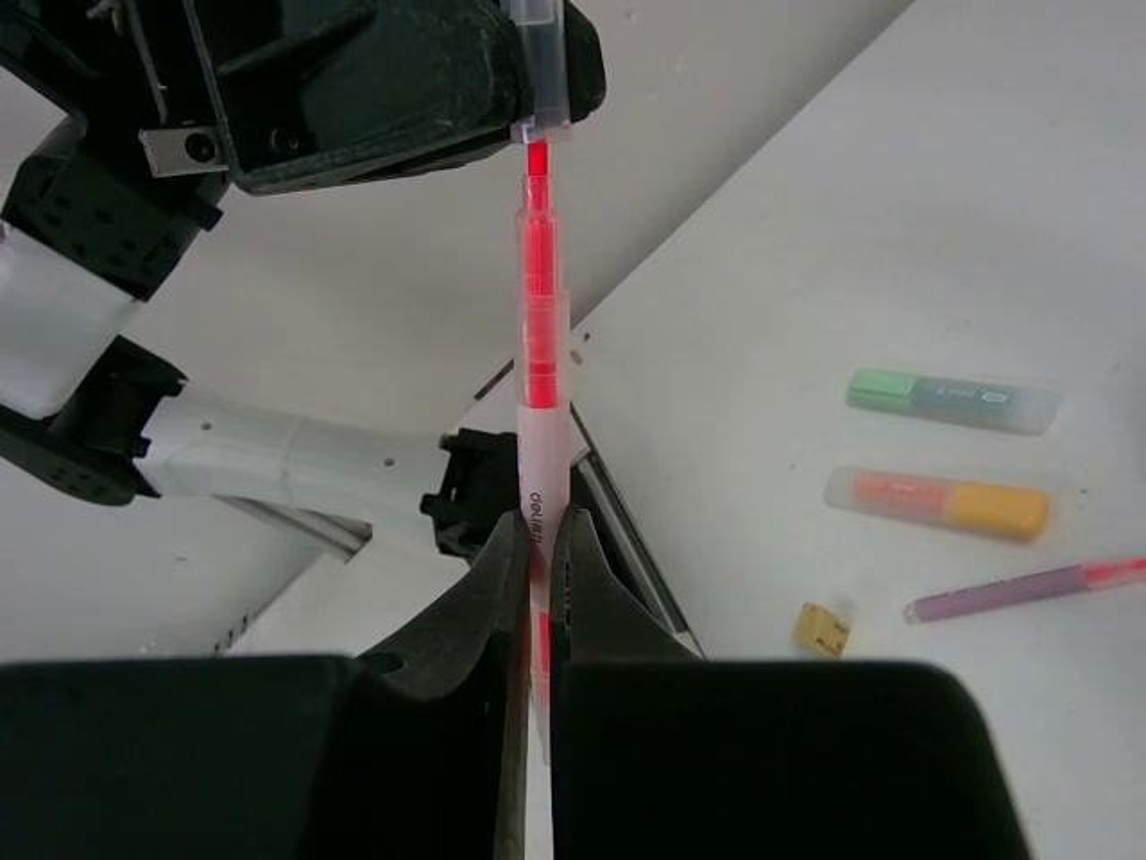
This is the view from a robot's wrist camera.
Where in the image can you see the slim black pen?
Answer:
Not in the image.
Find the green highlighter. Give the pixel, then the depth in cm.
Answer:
[949, 400], 40.3cm
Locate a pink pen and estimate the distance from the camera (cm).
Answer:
[1021, 588], 33.3cm
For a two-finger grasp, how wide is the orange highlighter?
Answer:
2.4cm.
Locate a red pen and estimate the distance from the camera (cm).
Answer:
[536, 341], 12.4cm
